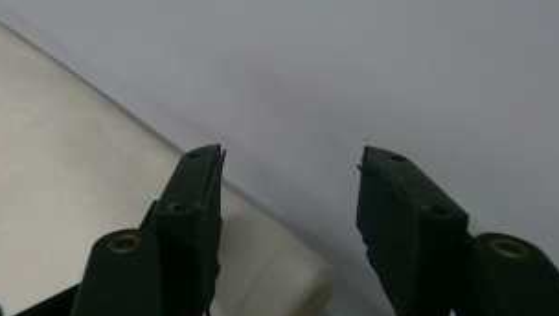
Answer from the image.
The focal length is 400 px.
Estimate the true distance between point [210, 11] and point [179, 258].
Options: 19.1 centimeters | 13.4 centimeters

13.4 centimeters

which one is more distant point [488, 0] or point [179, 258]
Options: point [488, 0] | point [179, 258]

point [488, 0]

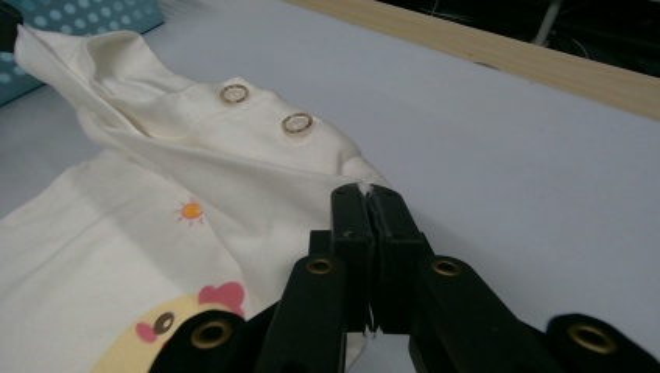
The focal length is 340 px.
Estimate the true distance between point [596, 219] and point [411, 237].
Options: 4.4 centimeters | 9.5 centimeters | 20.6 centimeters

20.6 centimeters

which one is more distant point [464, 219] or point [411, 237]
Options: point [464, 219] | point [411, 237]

point [464, 219]

